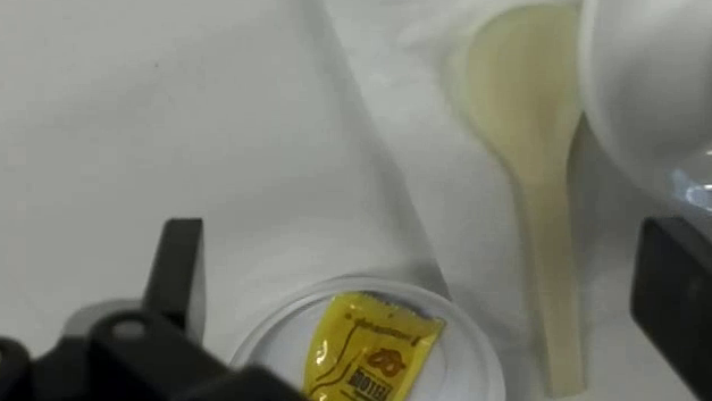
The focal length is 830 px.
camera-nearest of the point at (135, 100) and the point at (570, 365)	point at (135, 100)
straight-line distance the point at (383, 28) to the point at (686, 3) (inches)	3
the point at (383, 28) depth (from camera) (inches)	9
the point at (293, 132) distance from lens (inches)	10
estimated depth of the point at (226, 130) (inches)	10
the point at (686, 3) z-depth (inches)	9
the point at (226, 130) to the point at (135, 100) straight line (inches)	1
